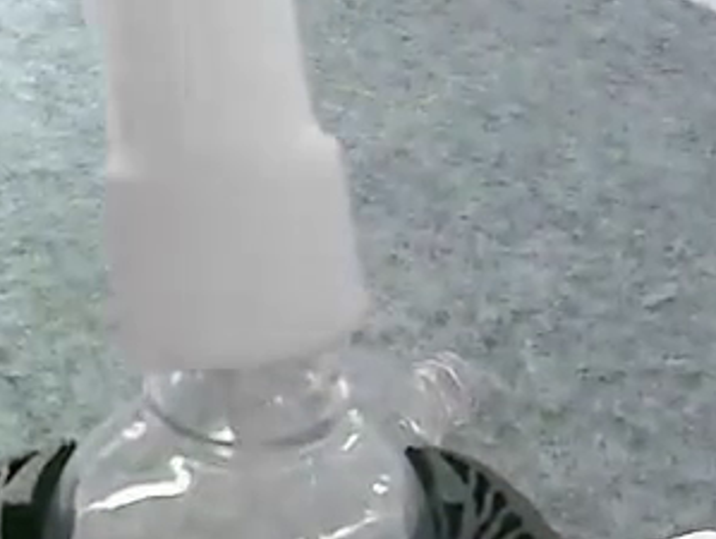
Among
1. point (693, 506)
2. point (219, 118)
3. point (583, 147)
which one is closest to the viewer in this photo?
point (219, 118)

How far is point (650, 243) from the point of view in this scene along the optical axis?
1.446 ft

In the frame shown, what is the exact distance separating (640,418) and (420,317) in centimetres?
8.0

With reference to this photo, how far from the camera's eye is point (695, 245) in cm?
44.3

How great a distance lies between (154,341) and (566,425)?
26.1 centimetres

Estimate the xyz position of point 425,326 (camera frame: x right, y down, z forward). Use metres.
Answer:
(0.024, 0.020, 0.383)

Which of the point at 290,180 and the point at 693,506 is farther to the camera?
the point at 693,506

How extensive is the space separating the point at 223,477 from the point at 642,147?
0.405m

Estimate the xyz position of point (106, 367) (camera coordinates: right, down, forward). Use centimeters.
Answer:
(-7.7, 3.0, 32.4)

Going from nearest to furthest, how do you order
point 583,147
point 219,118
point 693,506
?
point 219,118, point 693,506, point 583,147

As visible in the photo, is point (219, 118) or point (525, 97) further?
point (525, 97)

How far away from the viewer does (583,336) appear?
15.46 inches

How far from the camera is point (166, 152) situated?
10.8 centimetres

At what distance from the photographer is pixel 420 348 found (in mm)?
374

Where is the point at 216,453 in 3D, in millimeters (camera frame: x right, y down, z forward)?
(-15, 20, 117)

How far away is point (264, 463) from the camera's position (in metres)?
0.117

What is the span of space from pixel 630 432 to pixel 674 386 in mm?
32

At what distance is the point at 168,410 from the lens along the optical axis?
118 mm

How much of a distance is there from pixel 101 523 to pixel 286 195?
4.1cm

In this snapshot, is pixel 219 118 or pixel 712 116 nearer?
pixel 219 118

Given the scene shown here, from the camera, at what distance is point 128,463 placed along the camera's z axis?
11.9 cm

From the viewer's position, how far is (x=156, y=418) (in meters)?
0.118

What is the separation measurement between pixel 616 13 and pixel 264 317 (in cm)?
50.1
